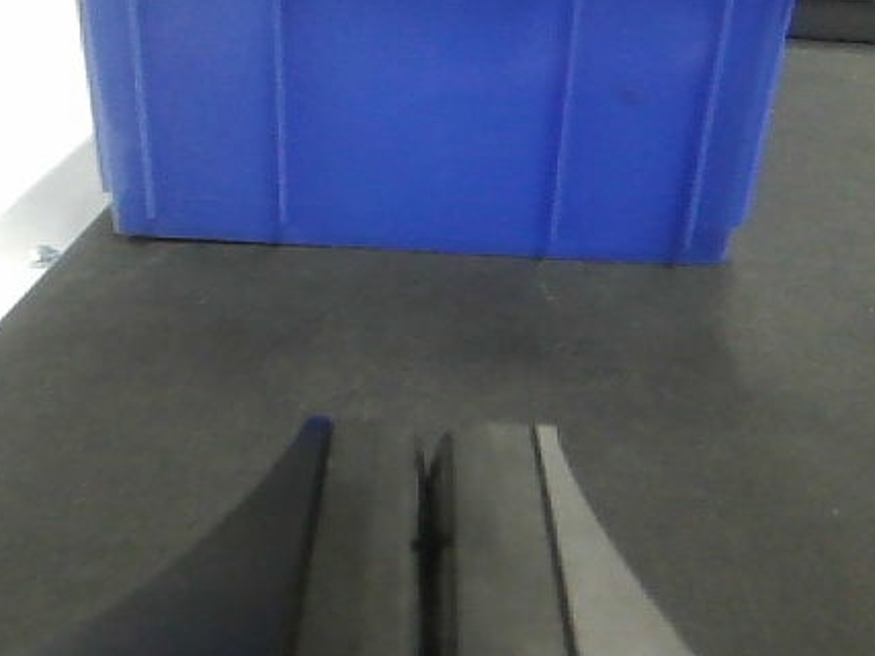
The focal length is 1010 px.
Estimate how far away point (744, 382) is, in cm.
41.3
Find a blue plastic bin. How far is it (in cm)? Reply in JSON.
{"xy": [427, 48], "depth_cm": 46.5}
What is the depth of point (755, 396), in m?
0.403
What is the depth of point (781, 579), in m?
0.307
